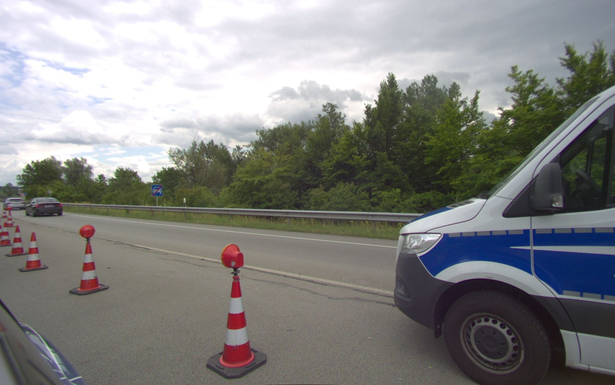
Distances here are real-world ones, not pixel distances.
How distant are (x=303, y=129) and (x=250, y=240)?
68.9 meters

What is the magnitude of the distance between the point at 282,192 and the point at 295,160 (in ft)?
13.3

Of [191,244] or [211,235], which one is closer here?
[191,244]

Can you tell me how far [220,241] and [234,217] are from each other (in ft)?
27.1

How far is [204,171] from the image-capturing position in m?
51.2

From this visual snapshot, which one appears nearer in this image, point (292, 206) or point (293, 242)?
point (293, 242)

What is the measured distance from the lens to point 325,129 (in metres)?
22.0

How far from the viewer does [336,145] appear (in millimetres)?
20047

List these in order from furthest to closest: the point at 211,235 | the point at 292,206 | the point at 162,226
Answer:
the point at 292,206
the point at 162,226
the point at 211,235

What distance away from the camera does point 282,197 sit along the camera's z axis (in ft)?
63.7

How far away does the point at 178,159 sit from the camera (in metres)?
49.6

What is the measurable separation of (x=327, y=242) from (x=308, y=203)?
1044 cm

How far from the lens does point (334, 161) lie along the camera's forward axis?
18.6 metres

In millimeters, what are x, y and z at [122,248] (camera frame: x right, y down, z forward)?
(-5213, 1607, 9236)

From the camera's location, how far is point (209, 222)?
1625cm

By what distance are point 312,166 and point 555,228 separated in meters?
20.5

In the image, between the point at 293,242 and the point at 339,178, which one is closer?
the point at 293,242

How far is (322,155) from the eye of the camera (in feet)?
71.4

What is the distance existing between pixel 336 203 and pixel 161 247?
29.2 ft

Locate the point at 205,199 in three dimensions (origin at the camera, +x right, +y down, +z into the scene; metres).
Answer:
(-7.83, 0.59, 25.70)

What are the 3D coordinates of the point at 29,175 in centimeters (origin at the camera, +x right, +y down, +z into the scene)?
(-6039, -335, 7069)

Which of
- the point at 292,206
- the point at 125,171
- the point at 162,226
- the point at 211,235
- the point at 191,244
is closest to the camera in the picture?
the point at 191,244

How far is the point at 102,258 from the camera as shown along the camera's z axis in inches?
307
